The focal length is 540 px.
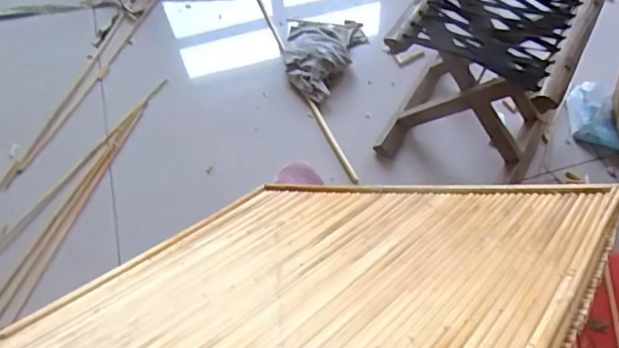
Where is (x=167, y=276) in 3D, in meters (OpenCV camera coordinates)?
(-0.135, 0.098, 0.518)

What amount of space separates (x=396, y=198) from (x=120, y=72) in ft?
2.164

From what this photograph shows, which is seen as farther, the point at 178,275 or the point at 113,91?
the point at 113,91

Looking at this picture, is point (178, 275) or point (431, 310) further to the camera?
point (178, 275)

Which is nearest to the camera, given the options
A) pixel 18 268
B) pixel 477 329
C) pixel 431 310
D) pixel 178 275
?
pixel 477 329

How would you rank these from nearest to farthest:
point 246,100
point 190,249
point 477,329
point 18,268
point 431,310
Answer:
point 477,329 < point 431,310 < point 190,249 < point 18,268 < point 246,100

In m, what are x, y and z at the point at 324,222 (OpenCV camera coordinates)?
(0.016, 0.051, 0.574)

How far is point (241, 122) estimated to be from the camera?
0.950m

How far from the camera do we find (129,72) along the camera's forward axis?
1.026 meters

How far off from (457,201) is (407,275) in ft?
0.607

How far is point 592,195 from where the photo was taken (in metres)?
0.489

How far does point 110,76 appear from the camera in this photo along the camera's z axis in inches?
40.22

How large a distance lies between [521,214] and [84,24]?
3.097 feet

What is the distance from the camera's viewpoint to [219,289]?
459mm

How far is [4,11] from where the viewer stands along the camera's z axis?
111.1cm

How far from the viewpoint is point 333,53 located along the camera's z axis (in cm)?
96.1

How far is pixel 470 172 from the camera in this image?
0.864m

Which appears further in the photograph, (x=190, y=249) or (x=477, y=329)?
(x=190, y=249)

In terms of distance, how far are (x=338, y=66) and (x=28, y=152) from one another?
54.9cm

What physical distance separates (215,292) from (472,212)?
247 mm

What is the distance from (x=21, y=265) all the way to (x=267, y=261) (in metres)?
0.511

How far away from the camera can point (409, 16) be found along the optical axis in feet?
2.363

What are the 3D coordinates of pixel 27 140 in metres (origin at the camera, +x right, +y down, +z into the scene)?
(-0.482, -0.058, 0.940)
